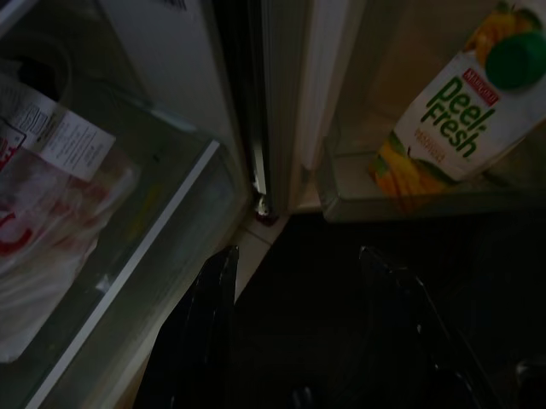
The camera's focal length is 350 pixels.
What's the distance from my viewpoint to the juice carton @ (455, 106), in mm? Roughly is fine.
Roughly 222 millimetres.
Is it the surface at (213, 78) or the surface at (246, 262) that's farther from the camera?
The surface at (246, 262), it's more distant.
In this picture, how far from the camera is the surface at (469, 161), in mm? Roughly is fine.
231 millimetres from the camera.
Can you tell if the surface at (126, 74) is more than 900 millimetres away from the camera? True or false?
False.
